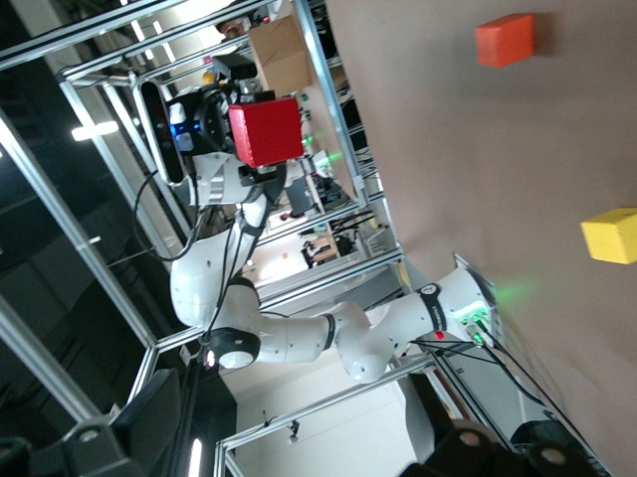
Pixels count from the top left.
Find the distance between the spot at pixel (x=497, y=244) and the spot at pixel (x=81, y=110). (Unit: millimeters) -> approximately 2116 mm
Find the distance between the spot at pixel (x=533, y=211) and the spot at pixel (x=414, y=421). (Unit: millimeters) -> approximately 596 mm
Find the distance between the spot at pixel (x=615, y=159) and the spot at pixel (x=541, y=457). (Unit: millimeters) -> approximately 466 mm
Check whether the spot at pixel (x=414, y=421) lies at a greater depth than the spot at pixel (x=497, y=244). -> no
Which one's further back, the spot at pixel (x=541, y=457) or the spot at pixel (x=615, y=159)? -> the spot at pixel (x=615, y=159)
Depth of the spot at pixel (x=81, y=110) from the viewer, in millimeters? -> approximately 1984 mm
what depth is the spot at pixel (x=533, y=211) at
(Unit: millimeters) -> approximately 626 mm
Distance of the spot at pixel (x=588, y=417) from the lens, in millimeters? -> approximately 712 mm
